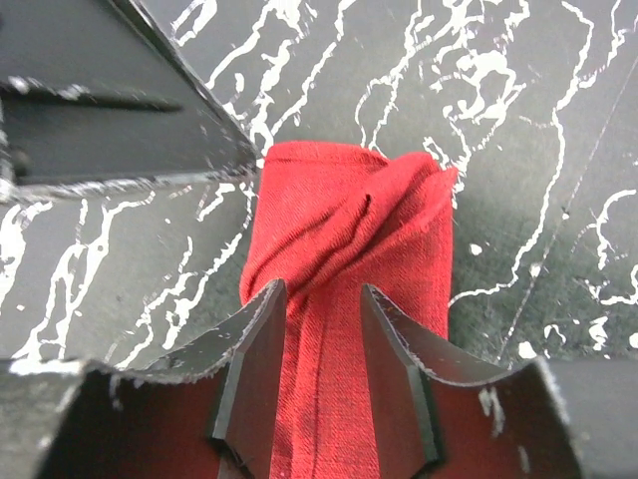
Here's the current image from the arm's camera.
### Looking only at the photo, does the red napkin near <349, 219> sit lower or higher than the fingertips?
Higher.

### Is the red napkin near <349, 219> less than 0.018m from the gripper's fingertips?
Nope.

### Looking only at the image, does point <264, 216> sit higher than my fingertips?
Yep.

